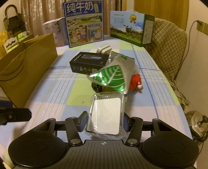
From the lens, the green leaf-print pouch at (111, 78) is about 0.181 m away.
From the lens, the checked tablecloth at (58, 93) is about 0.257 m away.
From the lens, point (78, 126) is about 0.092 m away.
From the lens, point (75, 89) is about 0.269 m away.
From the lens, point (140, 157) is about 0.041 m away.
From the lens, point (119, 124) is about 0.117 m away.
